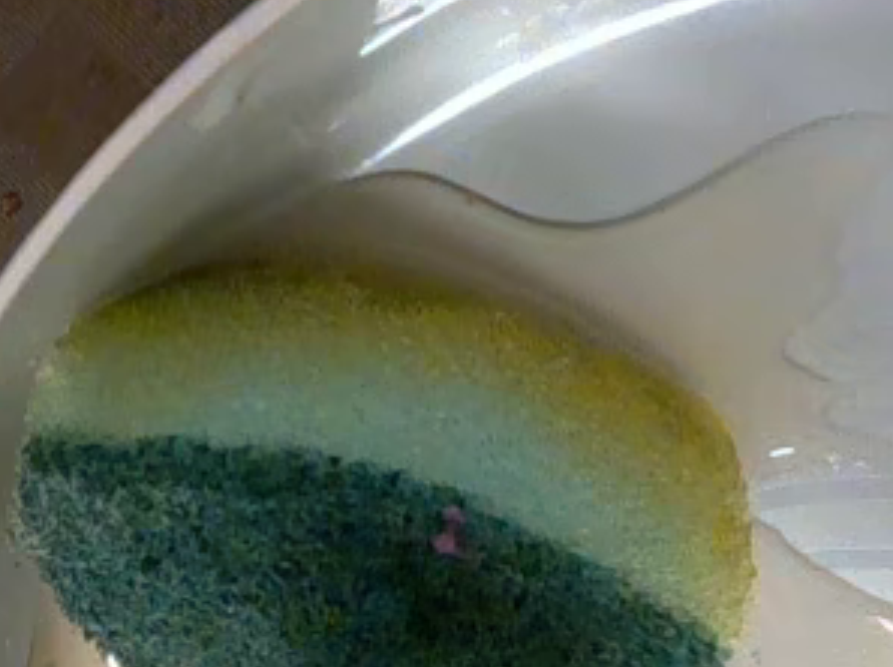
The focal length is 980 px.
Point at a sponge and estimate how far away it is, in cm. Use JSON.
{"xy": [383, 506], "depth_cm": 7.4}
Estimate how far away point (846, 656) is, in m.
0.097
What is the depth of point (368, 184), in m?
0.085
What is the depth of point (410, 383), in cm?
7.7
